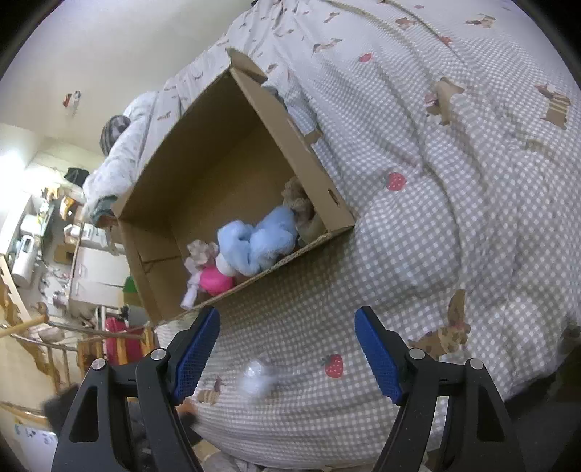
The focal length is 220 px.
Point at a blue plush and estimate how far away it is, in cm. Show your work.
Location: (251, 249)
Endpoints: (223, 255), (295, 231)
Size in pixels = √((295 − 223)² + (255 − 231)²) = 76 px
True size ≈ 7.3 cm
Depth = focal length × true size ÷ size in pixels = 220 × 7.3 ÷ 76 = 21.1 cm
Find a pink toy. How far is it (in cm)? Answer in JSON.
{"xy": [214, 282], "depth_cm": 27.4}
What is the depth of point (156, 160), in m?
0.22
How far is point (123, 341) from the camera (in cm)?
123.5
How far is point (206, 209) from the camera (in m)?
0.31
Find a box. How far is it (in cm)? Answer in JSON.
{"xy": [224, 164], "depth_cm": 28.7}
